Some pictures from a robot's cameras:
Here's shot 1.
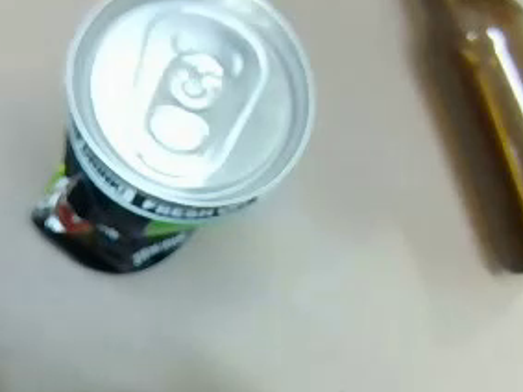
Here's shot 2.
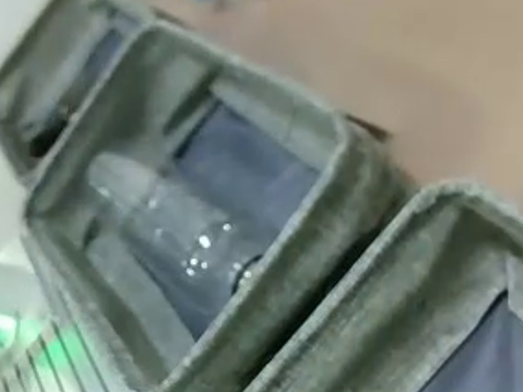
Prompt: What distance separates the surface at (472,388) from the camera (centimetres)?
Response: From the viewpoint of this photo, the surface at (472,388) is 36 cm away.

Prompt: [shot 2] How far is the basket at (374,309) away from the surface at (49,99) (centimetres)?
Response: A straight line from the basket at (374,309) to the surface at (49,99) would be 64 cm long.

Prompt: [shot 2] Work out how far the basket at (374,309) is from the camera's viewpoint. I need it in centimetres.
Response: The z-distance from the camera to the basket at (374,309) is 36 cm.

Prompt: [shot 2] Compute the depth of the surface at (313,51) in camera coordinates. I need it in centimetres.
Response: The estimated depth of the surface at (313,51) from the camera is 60 cm.

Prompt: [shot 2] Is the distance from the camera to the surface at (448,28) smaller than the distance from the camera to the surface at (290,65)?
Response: Yes

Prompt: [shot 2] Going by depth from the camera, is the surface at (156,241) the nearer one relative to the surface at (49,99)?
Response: Yes

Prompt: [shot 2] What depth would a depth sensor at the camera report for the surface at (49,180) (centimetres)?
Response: The surface at (49,180) is at a depth of 59 cm.

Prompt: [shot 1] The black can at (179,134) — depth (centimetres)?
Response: Relative to the camera, the black can at (179,134) sits at a depth of 14 cm.

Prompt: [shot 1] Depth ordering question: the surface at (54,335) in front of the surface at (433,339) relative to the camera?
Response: Yes

